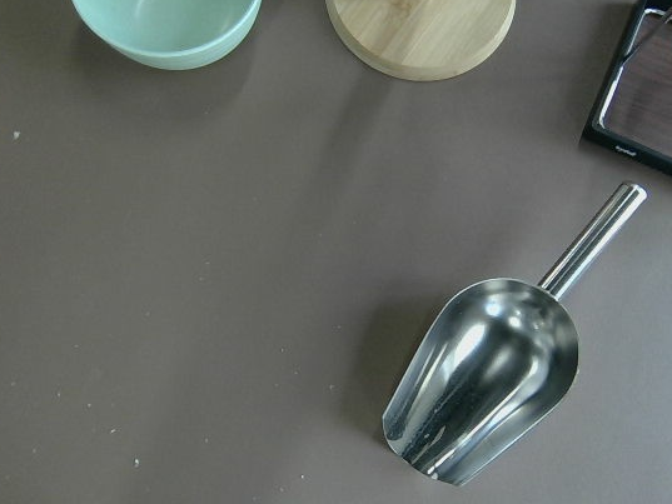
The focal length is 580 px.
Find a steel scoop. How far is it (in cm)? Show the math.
Pixel: (488, 379)
Opposite edges: (468, 287), (577, 360)
Span in the image = sqrt((577 - 468)^2 + (360 - 287)^2) = 131 px
Physical span ≈ 8.4 cm
Depth = focal length * physical span / span in the image = 580 * 8.4 / 131 = 37.2 cm
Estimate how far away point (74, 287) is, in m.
0.413
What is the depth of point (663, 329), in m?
0.425
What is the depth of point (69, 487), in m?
0.391
